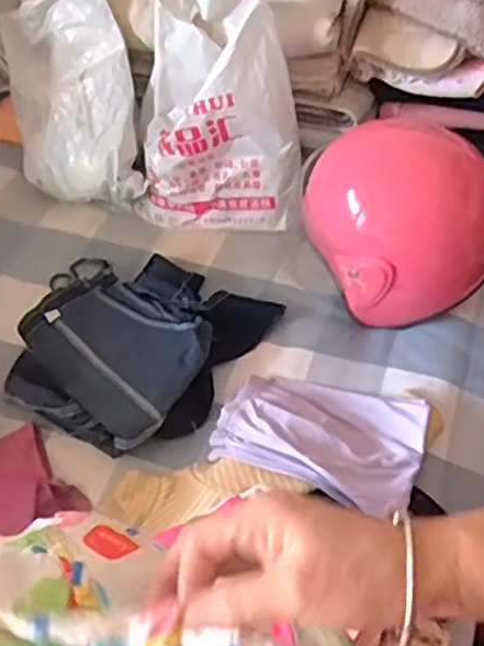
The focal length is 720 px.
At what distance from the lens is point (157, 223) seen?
1.147 metres

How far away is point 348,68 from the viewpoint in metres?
1.074

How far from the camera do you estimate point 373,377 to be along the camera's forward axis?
93.4 cm

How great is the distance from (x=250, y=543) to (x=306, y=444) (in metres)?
0.474

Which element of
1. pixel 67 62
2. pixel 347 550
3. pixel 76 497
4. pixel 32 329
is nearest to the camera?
pixel 347 550

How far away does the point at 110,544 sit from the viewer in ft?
1.400

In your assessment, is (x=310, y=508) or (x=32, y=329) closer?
(x=310, y=508)

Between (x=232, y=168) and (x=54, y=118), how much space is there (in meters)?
0.294

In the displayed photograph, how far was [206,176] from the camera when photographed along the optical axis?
1.068 meters

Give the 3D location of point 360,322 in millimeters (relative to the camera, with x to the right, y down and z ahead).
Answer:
(165, -1, 992)

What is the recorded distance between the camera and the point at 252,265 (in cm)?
107.3

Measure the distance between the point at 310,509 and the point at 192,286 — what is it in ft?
2.276

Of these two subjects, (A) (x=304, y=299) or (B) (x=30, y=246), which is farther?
(B) (x=30, y=246)

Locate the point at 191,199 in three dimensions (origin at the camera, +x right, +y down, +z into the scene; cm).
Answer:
(-7.7, -19.0, 110.1)

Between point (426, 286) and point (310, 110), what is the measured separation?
1.111ft

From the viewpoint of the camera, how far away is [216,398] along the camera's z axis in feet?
3.104

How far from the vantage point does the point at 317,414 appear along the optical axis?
0.873 meters

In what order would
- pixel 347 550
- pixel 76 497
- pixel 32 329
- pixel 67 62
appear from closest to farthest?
pixel 347 550
pixel 76 497
pixel 32 329
pixel 67 62

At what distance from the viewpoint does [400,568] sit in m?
0.328

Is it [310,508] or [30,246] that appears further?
[30,246]

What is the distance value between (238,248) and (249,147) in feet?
0.503

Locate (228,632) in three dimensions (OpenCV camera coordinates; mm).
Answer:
(-6, 142, 336)

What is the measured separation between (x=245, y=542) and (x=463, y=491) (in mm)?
581
